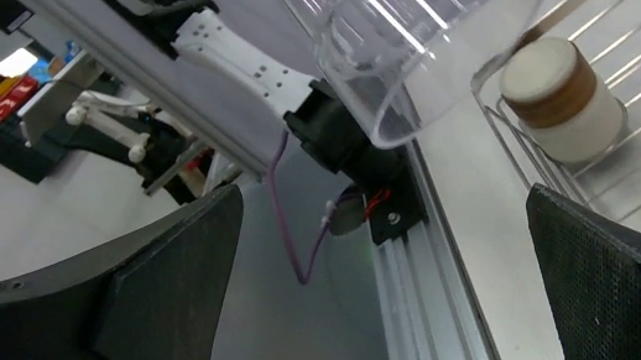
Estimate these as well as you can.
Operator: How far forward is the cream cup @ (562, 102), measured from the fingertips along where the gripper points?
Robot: approx. 15.6 cm
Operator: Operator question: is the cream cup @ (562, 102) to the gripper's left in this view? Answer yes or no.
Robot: no
